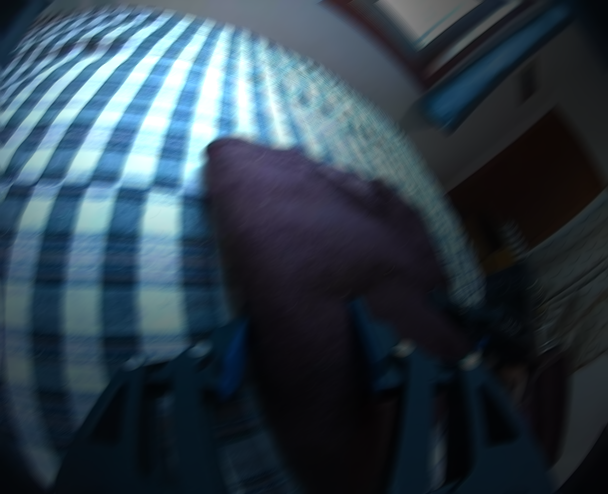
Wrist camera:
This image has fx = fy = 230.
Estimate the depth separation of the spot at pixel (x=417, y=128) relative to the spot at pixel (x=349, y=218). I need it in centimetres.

91.3 cm

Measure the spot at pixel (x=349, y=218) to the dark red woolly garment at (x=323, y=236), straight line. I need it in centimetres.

4.0 cm

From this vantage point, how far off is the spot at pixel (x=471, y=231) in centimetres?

138.1 cm

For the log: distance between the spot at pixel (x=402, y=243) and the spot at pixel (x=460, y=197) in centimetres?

211.2 cm

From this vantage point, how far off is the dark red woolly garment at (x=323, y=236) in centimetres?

13.1 cm

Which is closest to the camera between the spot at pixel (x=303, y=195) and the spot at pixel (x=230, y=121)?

the spot at pixel (x=303, y=195)

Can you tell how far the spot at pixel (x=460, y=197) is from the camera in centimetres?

175.5 cm

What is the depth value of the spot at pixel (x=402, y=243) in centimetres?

19.5 cm

